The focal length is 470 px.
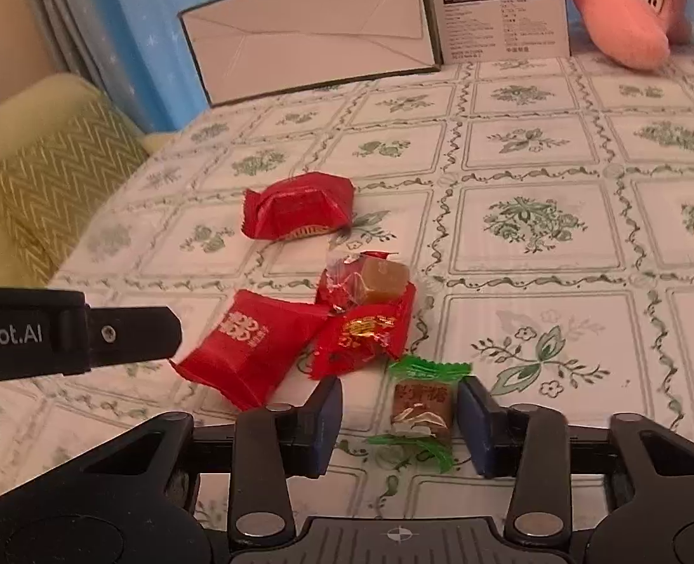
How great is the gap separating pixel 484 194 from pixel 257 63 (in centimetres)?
34.0

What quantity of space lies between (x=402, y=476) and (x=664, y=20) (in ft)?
1.554

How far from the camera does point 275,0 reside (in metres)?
0.429

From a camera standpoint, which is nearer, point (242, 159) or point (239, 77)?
point (242, 159)

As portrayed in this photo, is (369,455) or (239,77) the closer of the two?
(369,455)

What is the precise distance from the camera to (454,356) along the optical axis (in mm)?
187

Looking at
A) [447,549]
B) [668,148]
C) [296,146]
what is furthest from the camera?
[296,146]

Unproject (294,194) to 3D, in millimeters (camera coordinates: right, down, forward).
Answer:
(-29, -49, 261)

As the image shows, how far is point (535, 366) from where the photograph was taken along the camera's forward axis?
17.2 centimetres

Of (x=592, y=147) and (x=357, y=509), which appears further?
(x=592, y=147)

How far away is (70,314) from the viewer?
0.097 m

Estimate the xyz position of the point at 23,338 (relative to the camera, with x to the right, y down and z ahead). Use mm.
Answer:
(-69, 12, 83)

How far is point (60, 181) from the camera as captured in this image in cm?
94.4

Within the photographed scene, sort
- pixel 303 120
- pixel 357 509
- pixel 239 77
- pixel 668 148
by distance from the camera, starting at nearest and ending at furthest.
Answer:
1. pixel 357 509
2. pixel 668 148
3. pixel 303 120
4. pixel 239 77

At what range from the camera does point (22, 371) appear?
0.082 m

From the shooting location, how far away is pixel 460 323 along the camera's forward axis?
0.199 metres

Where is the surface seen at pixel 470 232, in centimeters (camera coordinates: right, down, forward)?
(6.4, -2.6, 24.1)

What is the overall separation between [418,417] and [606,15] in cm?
41.7

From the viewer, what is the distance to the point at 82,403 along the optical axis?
0.732 feet

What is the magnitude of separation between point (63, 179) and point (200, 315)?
94.7 centimetres

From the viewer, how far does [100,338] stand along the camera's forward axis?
0.126 metres

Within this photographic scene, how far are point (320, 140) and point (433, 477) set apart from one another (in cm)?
28.5

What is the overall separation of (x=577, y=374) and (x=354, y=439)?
0.288 ft
